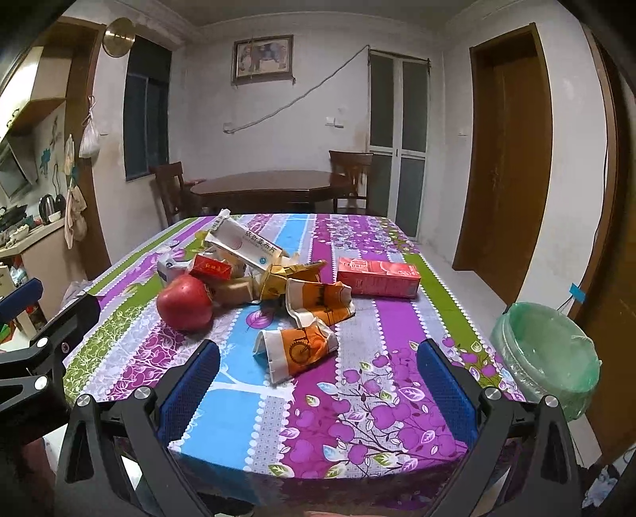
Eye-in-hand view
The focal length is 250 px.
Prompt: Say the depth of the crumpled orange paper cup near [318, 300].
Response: Somewhere near 33.7cm.

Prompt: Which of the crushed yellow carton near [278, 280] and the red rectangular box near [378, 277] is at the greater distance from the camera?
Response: The red rectangular box is farther.

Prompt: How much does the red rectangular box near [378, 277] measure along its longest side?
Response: Approximately 13.2cm.

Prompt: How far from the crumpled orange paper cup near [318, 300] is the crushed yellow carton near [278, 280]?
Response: I get 6.3cm.

